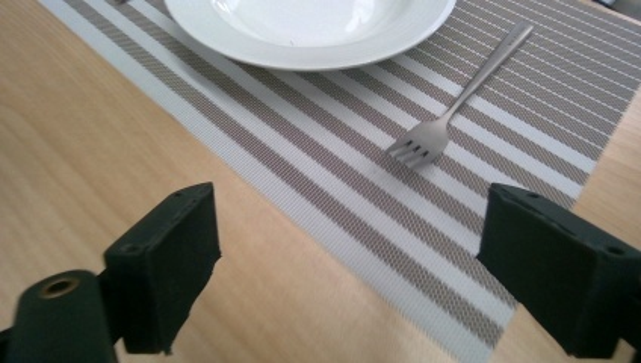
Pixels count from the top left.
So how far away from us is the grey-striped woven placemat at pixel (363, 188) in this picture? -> 7.6 inches
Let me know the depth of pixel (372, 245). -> 7.0 inches
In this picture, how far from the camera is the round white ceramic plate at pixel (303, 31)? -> 9.7 inches
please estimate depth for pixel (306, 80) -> 9.1 inches
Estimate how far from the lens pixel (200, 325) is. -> 6.3 inches
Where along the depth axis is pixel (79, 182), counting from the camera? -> 7.7 inches
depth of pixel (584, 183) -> 7.6 inches
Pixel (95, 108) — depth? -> 8.7 inches
